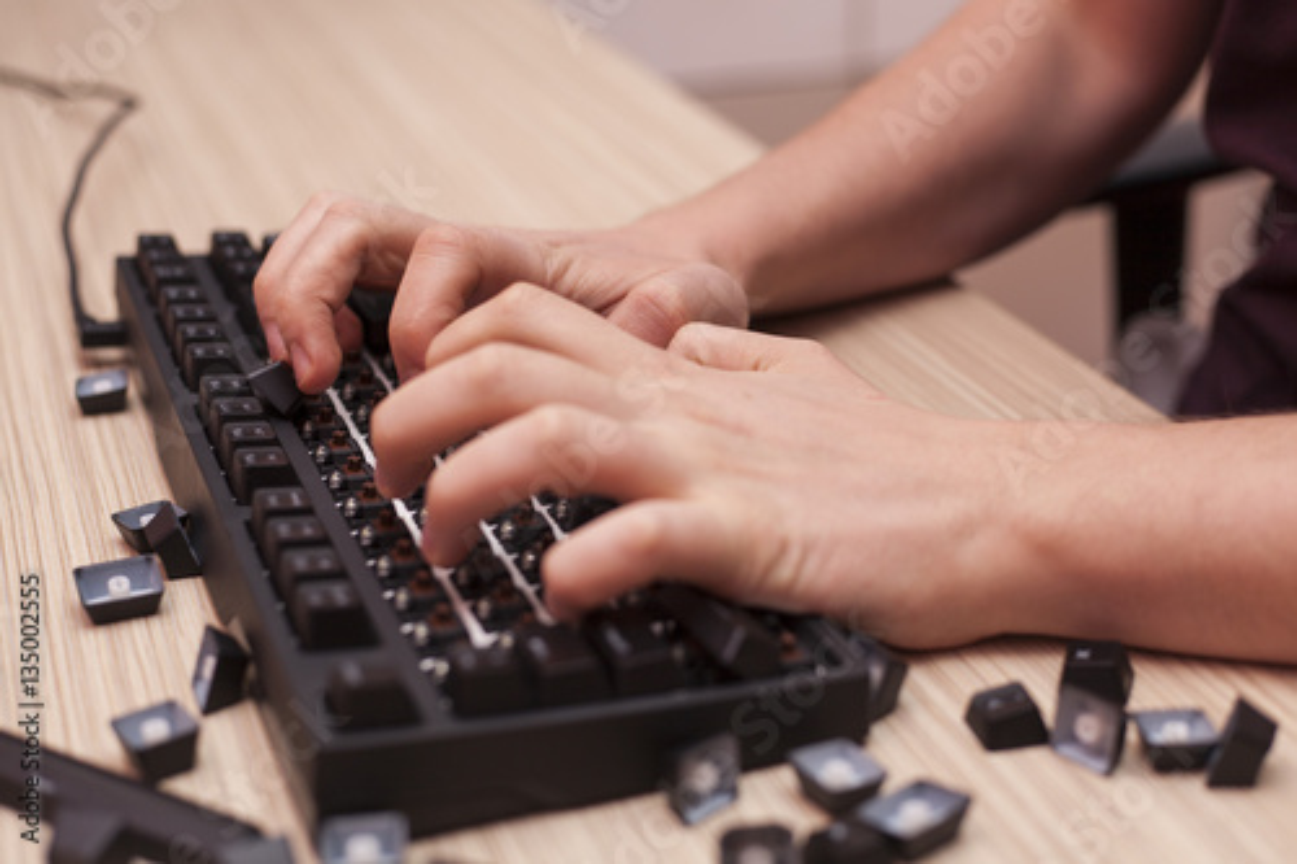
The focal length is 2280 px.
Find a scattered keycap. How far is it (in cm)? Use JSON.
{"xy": [916, 816], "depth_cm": 56.3}
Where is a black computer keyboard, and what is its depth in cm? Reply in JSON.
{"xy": [437, 631], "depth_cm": 59.6}
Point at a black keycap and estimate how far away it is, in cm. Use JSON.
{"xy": [722, 631], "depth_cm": 59.1}
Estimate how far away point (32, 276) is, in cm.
88.5
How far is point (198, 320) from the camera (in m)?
0.761
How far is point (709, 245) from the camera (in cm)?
83.5
